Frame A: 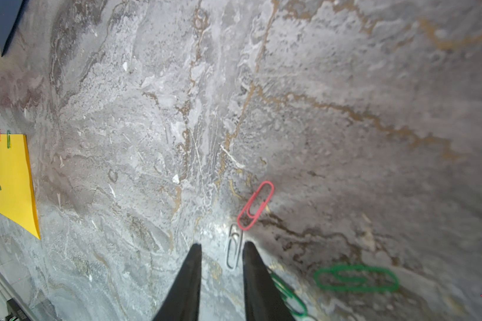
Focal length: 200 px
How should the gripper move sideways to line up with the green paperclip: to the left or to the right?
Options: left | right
right
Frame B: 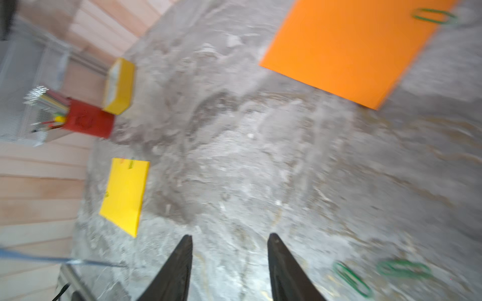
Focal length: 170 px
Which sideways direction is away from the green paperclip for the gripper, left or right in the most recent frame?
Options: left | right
left
